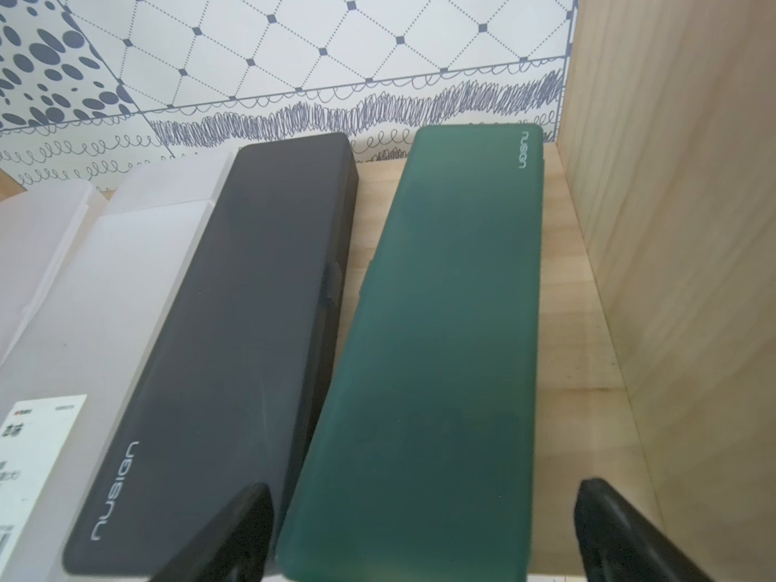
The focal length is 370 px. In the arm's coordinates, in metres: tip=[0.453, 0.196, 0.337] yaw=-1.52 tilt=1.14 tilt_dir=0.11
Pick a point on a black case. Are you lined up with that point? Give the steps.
Black case: at (225, 403)
Spot straight below the gripper: (427, 509)
Error right in the image ≈ -0.071 m
Error up in the image ≈ 0.032 m
Image right, in the arm's axes = (cos(yaw), sin(yaw)) = (cos(-1.52), sin(-1.52)) = (0.051, -0.999)
Image up, in the arm's axes = (-sin(yaw), cos(yaw)) = (0.999, 0.051)
Move = error right × image right + error up × image up = -0.071 × (0.051, -0.999) + 0.032 × (0.999, 0.051) = (0.028, 0.073) m
New position = tip + move = (0.453, 0.196) + (0.028, 0.073) = (0.481, 0.269) m
Distance to move = √(0.028² + 0.073²) = 0.078 m
Lined up (within 0.02 m)? 0.078 ≥ 0.02, so no
